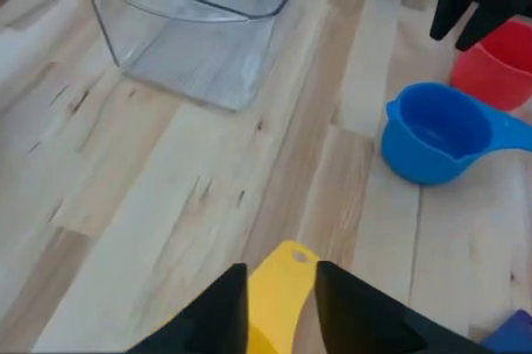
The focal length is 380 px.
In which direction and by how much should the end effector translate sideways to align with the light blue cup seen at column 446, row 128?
Right 17 cm.
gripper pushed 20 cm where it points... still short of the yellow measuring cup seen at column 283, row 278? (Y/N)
N.
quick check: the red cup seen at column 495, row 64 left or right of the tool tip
Right.
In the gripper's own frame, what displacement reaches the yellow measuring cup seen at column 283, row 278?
Right 1 cm, down 6 cm and forward 10 cm.
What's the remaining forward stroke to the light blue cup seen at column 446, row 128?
24 cm.
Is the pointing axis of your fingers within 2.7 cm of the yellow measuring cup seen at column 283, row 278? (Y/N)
N.
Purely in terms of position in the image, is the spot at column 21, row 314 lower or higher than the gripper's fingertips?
Lower.
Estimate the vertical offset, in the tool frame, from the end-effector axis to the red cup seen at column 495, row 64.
Up 7 cm.
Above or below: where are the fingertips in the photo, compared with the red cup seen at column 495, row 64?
Below.
